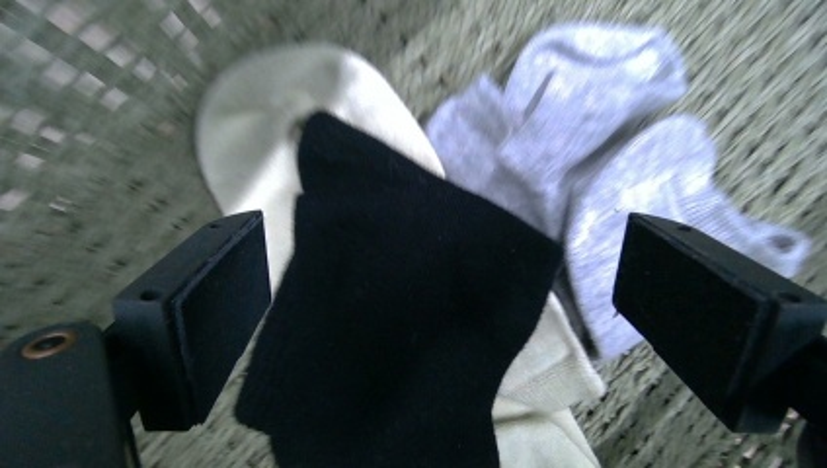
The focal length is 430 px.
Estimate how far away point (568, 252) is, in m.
0.13
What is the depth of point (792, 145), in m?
0.17
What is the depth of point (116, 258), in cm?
14.8
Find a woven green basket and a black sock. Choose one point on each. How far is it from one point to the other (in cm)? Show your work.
Woven green basket: pixel (110, 63), depth ≈ 12.5 cm
Black sock: pixel (402, 316), depth ≈ 13.3 cm
Difference in the image plane ≈ 11.6 cm
Depth difference = 13.3 - 12.5 = 0.8 cm
Straight-line distance = sqrt(difference in the image plane^2 + depth difference^2) = sqrt(11.6^2 + 0.8^2) = 11.6 cm
